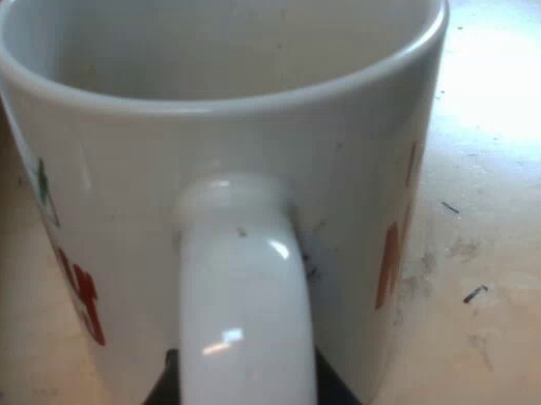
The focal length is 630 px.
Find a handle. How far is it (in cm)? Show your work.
Position in the image: (245, 333)
Edges: (179, 332), (311, 331)
Apparent span = sqrt((311 - 179)^2 + (332 - 331)^2) = 132 px
Physical span: about 1.7 cm
Distance from the camera = focal length * physical span / apparent span = 630 * 1.7 / 132 = 8.1 cm
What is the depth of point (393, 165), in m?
0.120
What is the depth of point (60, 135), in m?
0.103
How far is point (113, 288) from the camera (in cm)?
12.3
